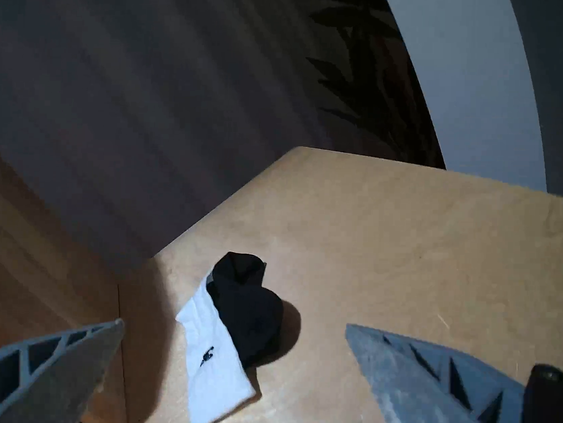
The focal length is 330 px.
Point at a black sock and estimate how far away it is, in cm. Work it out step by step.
Location: (246, 313)
Endpoints: (220, 318), (275, 293)
Size in pixels = √((275 - 220)² + (318 - 293)²) = 60 px
Physical size ≈ 6.0 cm
Distance = focal length · physical size / size in pixels = 330 · 6.0 / 60 = 33.0 cm
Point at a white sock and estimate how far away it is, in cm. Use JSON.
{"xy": [217, 373], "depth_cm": 28.7}
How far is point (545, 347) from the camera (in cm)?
16.4
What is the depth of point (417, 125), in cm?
102.7
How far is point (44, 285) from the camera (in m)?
0.36
